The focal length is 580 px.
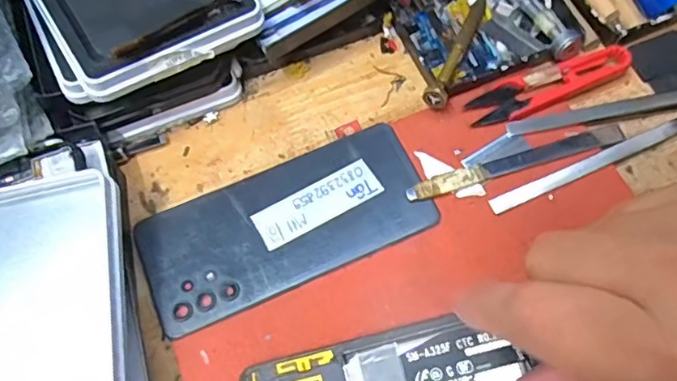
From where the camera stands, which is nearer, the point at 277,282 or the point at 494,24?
the point at 277,282

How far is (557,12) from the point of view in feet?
1.193

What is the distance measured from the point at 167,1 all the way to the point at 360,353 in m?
0.207

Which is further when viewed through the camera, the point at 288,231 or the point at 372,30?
the point at 372,30

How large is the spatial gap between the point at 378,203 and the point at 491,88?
3.86 inches

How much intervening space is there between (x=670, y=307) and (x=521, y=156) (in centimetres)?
18.2

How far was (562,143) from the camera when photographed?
12.97 inches

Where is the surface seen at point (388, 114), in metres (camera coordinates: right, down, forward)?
(0.030, -0.046, 0.352)

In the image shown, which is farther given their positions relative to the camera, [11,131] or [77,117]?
[77,117]

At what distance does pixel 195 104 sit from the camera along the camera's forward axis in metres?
0.346

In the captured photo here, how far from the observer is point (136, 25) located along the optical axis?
30.2cm

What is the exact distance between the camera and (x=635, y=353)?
0.151 meters

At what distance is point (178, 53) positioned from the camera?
296mm

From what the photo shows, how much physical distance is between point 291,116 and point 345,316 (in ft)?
0.415

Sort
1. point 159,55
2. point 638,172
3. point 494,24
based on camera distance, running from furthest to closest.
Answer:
point 494,24 → point 638,172 → point 159,55

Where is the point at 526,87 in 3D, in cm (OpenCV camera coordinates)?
(11.0, -6.0, 34.2)

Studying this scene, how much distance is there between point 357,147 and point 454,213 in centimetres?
6.6

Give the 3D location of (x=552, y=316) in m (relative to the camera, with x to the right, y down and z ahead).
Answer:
(0.062, 0.037, 0.170)

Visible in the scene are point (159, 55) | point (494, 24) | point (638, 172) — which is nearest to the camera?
point (159, 55)

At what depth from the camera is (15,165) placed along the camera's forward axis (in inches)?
12.01

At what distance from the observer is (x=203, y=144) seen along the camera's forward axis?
348 mm

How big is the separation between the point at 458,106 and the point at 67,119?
0.732ft

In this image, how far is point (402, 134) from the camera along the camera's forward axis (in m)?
0.339
